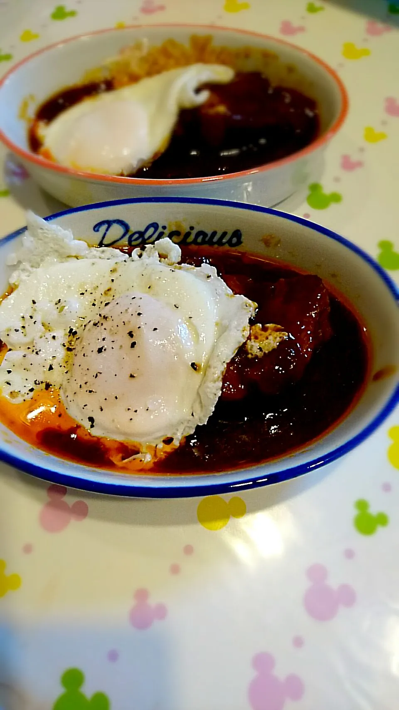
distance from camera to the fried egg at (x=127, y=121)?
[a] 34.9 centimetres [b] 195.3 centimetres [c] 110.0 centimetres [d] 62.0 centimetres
[a]
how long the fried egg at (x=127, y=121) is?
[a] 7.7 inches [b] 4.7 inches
[b]
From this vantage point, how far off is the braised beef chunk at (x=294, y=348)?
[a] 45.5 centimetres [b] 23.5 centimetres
[b]
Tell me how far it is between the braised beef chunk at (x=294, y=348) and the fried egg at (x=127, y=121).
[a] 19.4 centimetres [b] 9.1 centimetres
[a]
